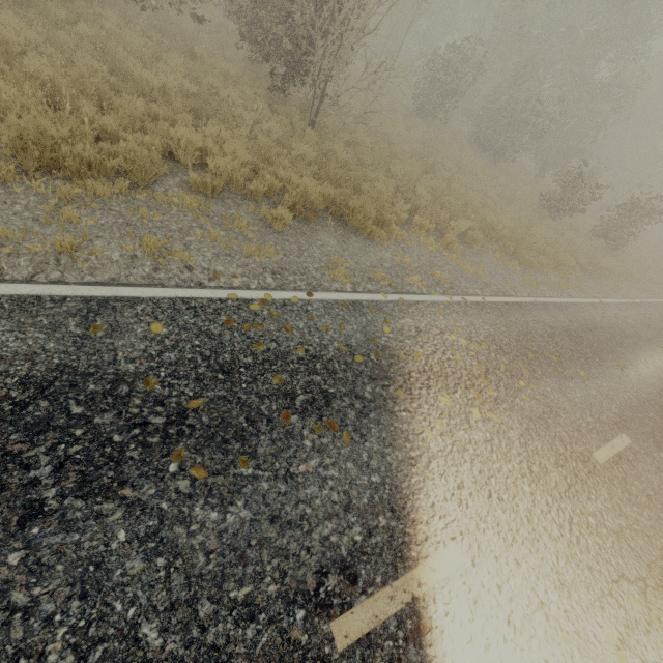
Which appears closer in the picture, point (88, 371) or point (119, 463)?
point (119, 463)

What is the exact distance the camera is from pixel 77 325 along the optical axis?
321cm

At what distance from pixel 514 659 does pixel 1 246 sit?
643 cm

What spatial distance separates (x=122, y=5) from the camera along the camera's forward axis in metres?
9.93

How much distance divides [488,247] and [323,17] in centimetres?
825

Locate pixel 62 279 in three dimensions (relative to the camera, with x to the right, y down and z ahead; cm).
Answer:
(-295, -57, 364)

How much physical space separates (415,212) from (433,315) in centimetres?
534

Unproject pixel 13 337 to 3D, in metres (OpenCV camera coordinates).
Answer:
(-2.77, 0.05, 2.90)

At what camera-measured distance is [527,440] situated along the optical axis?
4789 mm

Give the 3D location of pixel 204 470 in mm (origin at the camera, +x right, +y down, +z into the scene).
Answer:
(-1055, 1158, 2756)

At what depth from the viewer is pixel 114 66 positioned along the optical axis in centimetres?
745

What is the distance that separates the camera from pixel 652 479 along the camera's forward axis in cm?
550

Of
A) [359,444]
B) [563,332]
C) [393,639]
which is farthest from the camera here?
[563,332]

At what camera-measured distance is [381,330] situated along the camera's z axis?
5.16 metres

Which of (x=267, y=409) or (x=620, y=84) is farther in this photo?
(x=620, y=84)

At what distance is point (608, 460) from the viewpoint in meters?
5.30

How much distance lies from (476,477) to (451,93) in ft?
79.5

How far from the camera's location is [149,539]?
234cm

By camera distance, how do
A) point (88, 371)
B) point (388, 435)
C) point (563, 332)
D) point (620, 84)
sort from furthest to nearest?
point (620, 84) → point (563, 332) → point (388, 435) → point (88, 371)

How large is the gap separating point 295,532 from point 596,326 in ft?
34.7

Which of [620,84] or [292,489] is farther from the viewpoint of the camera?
[620,84]

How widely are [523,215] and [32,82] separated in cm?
1792

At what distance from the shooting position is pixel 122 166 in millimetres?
5410
